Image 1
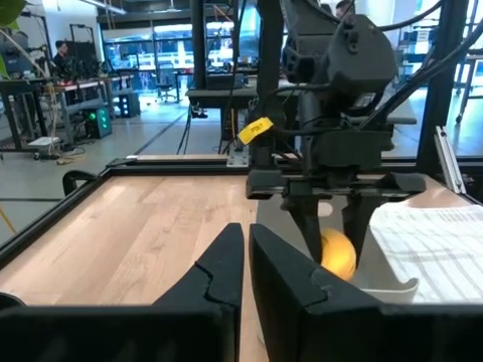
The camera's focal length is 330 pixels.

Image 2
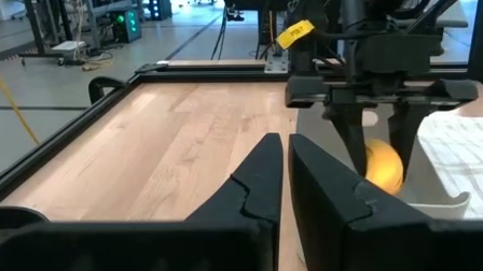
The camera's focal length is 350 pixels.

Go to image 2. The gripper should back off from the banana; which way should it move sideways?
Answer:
Left
